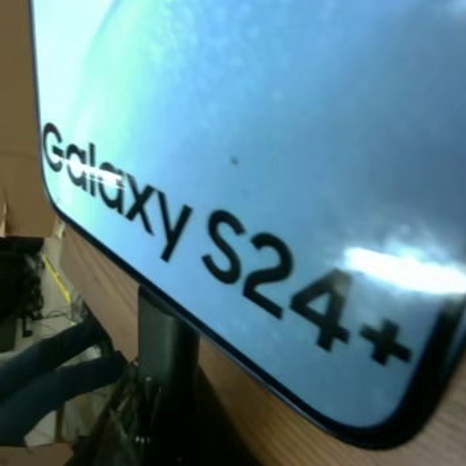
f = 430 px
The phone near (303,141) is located 7.1 cm from the end effector's fingertips.
